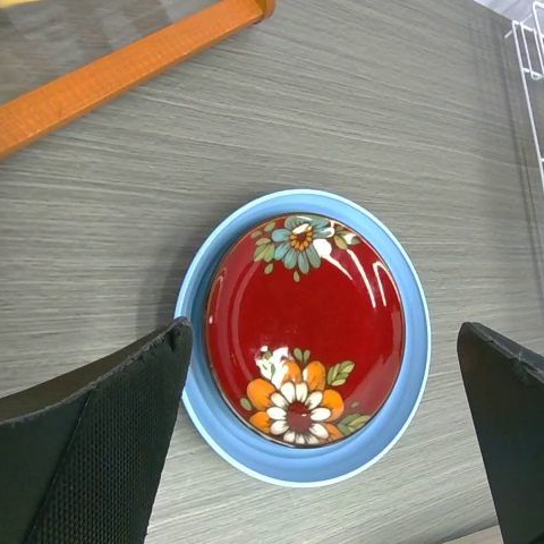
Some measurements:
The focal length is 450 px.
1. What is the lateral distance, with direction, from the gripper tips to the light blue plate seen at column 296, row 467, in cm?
2.4 to the left
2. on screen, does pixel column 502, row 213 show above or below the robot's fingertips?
above
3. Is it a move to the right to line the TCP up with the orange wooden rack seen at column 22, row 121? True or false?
false
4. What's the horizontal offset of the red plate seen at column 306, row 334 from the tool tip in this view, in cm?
1.8 to the left
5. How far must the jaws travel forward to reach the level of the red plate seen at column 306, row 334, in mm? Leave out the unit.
84
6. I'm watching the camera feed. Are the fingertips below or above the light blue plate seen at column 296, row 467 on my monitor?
above
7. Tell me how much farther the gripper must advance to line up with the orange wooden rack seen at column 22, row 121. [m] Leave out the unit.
0.124
